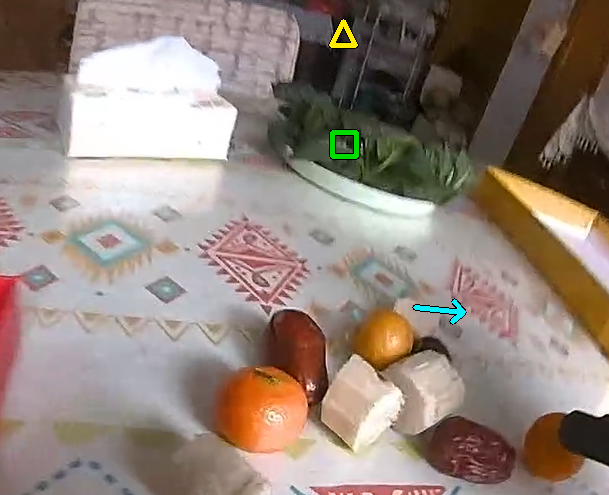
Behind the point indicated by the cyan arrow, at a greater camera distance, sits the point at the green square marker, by 101 mm.
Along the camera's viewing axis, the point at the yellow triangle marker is 3895 mm out.
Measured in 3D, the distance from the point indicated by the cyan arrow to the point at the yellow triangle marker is 3955 mm.
